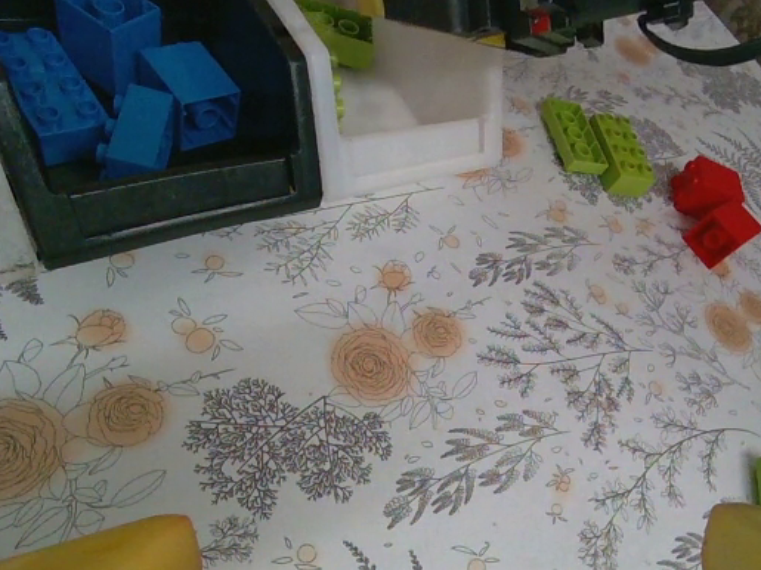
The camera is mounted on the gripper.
> After turning the image a quarter turn clockwise, would the small blue lego near (183, 70) sit above or below the long green lego near (577, 146)?
Above
> Suppose scene points in front of the lens get negative z values. Which object's z is the maximum of the two, the long green lego near (577, 146) or the small blue lego near (183, 70)?
The small blue lego
> Suppose the small blue lego near (183, 70) is dragged straight away from the long green lego near (577, 146). Which way does it move in the camera's view, left or right?
Left
